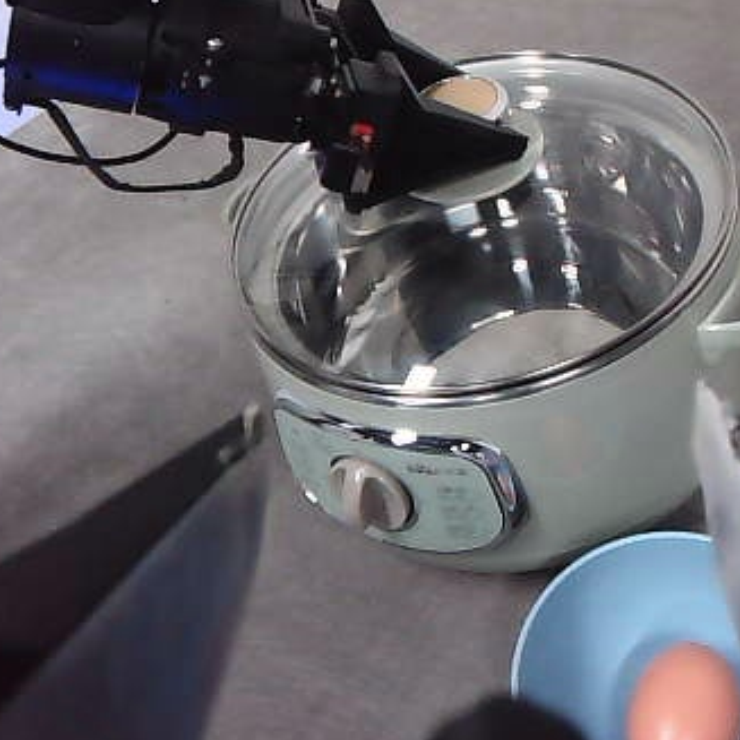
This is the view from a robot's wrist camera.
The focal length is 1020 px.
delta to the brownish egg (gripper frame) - Right 2.8 inches, down 8.9 inches and forward 6.8 inches
